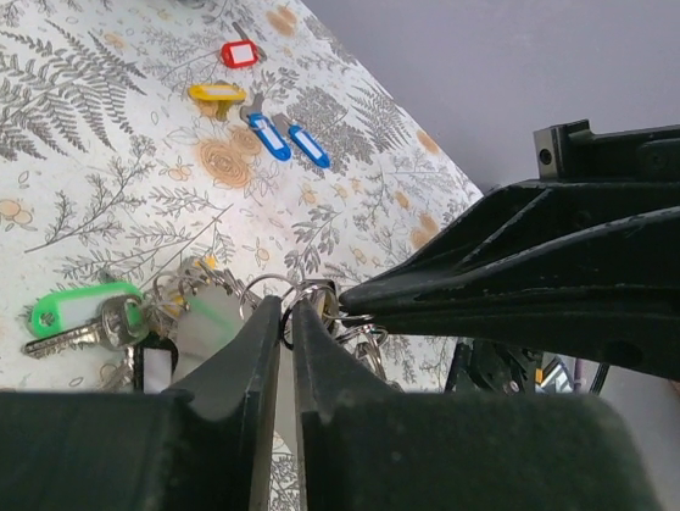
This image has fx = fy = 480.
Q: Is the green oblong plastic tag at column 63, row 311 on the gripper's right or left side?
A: Left
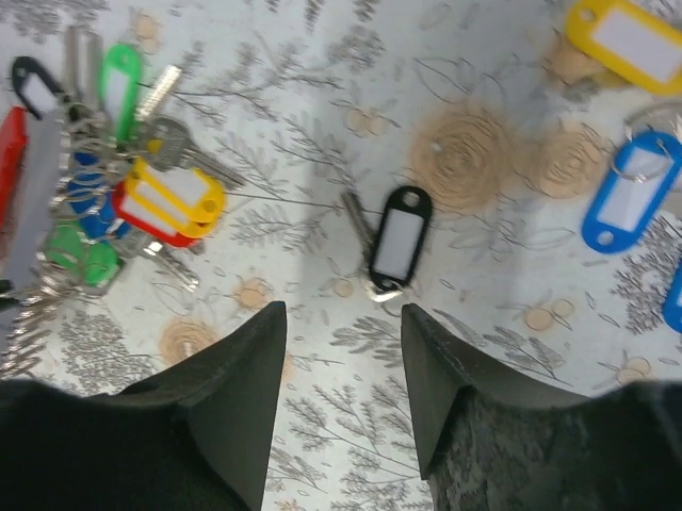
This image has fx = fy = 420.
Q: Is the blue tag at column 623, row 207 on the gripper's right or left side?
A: Right
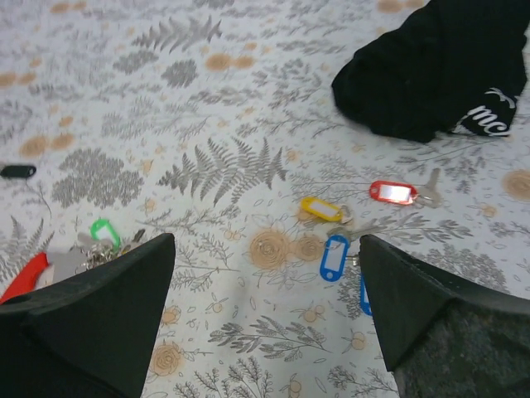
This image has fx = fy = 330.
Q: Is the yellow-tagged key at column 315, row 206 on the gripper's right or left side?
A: Right
